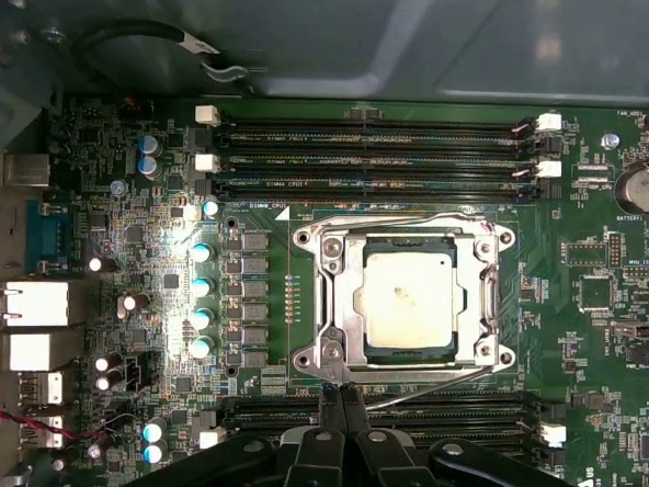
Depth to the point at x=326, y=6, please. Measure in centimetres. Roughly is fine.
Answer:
14 cm.
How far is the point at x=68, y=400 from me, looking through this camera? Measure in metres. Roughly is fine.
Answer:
0.18 m.
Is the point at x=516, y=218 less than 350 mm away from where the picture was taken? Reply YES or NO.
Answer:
YES.
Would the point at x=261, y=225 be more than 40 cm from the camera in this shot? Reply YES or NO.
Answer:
NO.
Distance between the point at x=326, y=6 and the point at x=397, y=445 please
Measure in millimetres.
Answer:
132 mm.
